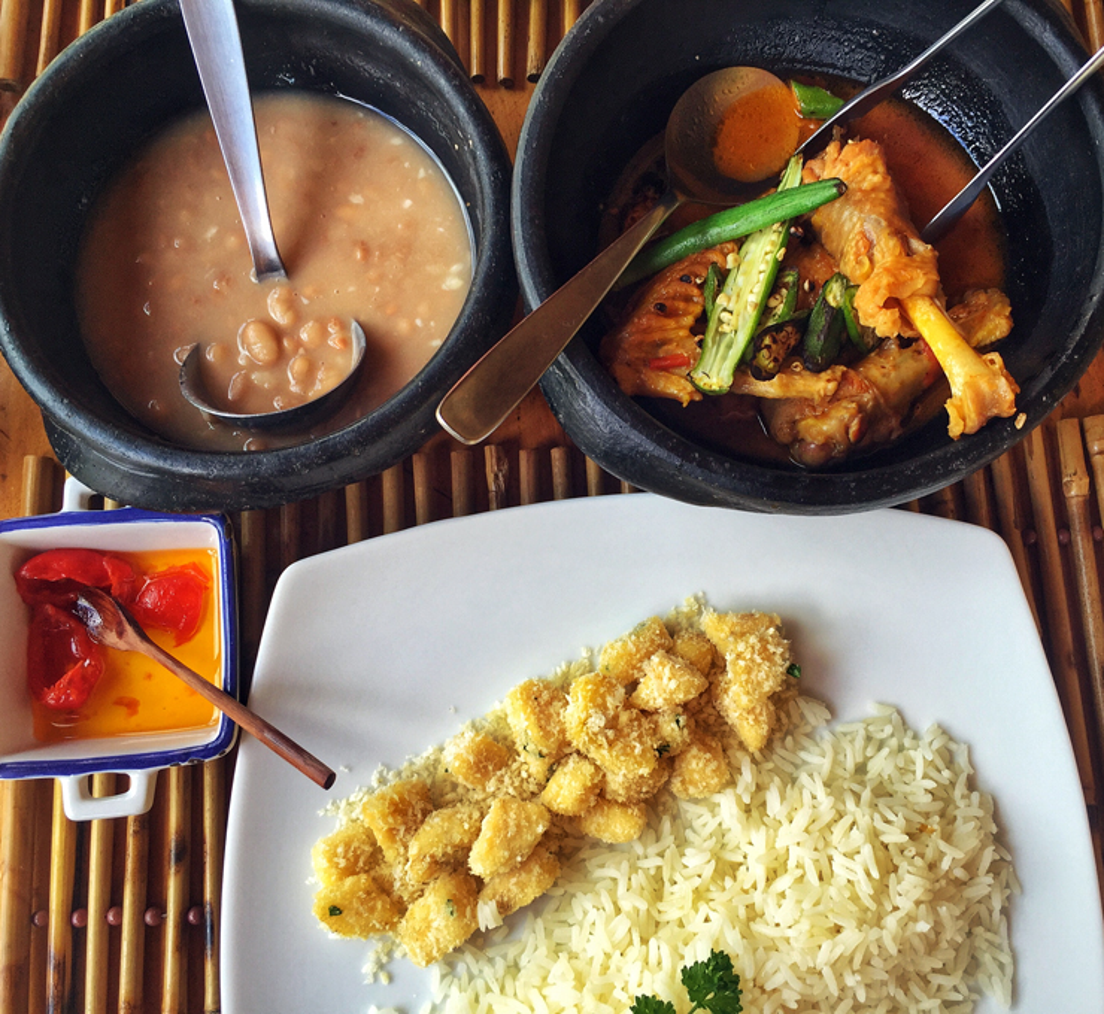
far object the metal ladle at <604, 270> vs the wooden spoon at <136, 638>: The wooden spoon.
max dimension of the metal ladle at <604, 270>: 0.16 m.
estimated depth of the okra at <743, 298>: 0.46 m.
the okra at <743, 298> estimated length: 0.09 m.
